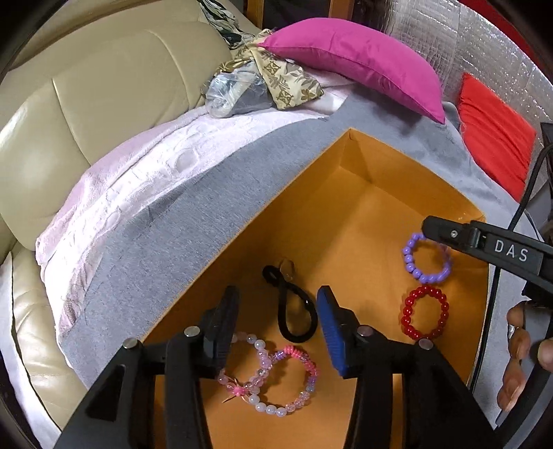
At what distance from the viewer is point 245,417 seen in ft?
0.372

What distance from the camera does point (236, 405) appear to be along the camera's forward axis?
11.8 centimetres

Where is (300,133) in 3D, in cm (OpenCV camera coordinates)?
(3.7, -15.7, 29.2)

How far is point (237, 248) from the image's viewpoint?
137 mm

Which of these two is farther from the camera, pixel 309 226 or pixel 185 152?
pixel 185 152

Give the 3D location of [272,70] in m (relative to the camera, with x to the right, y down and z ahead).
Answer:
(-0.008, -0.366, 0.360)

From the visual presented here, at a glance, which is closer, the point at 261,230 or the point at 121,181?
the point at 261,230

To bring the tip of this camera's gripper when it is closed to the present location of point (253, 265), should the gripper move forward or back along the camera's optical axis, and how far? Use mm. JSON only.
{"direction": "forward", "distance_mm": 44}

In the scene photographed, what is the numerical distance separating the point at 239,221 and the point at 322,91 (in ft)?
1.181

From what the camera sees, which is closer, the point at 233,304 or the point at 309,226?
the point at 233,304

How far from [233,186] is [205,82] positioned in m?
0.329

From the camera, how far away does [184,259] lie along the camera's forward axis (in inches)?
7.29

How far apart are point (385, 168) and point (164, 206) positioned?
258mm

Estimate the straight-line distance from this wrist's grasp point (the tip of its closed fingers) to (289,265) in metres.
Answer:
0.053

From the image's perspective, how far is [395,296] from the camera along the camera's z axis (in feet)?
0.550

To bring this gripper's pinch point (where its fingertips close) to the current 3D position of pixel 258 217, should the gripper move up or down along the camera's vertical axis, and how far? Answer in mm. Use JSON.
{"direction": "up", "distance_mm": 48}

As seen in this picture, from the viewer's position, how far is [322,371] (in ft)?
0.440

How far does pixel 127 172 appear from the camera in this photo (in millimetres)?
262

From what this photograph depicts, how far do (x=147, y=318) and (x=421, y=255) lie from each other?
0.281 metres

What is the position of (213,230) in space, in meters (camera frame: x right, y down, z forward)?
(-0.061, -0.007, 0.203)

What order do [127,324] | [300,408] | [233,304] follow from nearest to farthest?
[233,304] → [300,408] → [127,324]

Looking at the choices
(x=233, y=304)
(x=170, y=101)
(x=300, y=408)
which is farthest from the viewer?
(x=170, y=101)

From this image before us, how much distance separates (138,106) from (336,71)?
392 millimetres

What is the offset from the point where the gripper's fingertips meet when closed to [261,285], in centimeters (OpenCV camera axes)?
(-1.1, 0.4, 3.9)

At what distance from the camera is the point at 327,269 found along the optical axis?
180 mm

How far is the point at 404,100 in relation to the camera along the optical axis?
25.6cm

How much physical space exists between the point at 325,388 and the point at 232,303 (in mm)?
104
